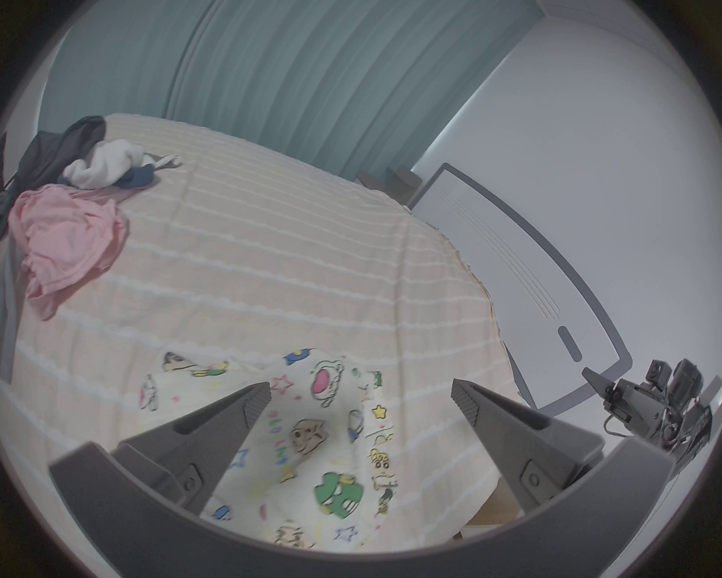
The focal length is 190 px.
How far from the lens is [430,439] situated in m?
0.282

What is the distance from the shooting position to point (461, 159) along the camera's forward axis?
3.414 feet

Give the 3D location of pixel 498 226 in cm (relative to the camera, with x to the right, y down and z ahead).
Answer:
(69.1, -31.3, 82.1)

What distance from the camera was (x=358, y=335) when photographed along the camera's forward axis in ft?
1.189

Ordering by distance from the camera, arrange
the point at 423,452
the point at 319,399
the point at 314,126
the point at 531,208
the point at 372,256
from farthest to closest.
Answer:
the point at 314,126 > the point at 531,208 > the point at 372,256 > the point at 423,452 > the point at 319,399

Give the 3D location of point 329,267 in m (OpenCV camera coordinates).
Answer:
(-0.071, -0.049, 0.448)

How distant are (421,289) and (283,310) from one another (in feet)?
1.355

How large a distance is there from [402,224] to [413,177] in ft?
2.725

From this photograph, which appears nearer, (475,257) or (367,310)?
(367,310)

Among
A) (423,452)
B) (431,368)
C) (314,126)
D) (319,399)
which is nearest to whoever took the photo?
(319,399)

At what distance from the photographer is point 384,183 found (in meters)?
1.531

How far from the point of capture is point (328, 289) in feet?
1.316

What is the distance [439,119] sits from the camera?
1.133m

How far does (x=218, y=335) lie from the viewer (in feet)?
0.730

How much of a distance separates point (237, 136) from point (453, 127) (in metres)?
1.503

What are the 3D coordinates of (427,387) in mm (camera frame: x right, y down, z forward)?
(137, 201, 360)

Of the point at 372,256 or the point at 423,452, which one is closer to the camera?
the point at 423,452

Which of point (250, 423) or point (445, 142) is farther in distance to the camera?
point (445, 142)

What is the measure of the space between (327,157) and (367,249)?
1.042 meters

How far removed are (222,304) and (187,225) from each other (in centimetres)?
20.4

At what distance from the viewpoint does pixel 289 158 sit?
86.3 centimetres

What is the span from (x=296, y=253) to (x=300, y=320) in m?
0.173

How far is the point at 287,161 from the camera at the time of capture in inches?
32.08
